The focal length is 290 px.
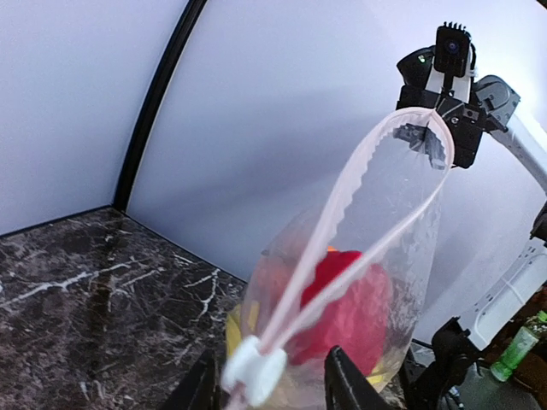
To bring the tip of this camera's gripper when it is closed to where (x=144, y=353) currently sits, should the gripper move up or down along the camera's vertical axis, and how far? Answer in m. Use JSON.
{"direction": "down", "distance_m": 0.126}

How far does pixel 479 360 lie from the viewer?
0.551 m

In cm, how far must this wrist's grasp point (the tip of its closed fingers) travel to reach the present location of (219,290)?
44.0

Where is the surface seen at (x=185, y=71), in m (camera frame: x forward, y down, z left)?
(0.613, -0.313, 0.189)

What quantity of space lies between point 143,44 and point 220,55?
17.4 centimetres

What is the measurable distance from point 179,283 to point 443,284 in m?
0.571

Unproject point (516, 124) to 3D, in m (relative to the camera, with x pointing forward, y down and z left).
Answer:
(0.285, -0.111, -0.338)

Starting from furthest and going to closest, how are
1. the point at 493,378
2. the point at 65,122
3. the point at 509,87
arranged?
the point at 493,378 > the point at 65,122 > the point at 509,87

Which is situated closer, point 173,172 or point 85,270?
point 85,270

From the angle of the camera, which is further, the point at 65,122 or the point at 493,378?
the point at 493,378

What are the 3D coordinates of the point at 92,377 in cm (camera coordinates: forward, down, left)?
(23.7, 18.3, 18.5)

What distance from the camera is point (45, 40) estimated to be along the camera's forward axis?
0.299 m

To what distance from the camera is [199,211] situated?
660 mm

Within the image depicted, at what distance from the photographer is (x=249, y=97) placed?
1.955 feet

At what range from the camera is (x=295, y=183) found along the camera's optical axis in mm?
608

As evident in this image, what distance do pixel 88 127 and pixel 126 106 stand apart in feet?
0.362

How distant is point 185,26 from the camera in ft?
1.895

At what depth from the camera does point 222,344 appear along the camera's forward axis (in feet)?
1.268

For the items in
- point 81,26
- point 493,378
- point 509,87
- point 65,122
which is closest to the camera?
point 509,87

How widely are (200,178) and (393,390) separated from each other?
58.3 centimetres

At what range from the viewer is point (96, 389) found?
22.6 cm

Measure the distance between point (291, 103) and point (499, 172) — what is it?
1.623 feet

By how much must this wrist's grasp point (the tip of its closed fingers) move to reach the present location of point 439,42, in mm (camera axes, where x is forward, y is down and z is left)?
(128, -214, -167)

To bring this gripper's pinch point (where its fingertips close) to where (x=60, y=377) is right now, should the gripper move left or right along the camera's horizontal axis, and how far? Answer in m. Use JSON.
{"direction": "left", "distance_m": 0.215}

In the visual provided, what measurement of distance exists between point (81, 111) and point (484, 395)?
1028mm

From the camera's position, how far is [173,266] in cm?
52.2
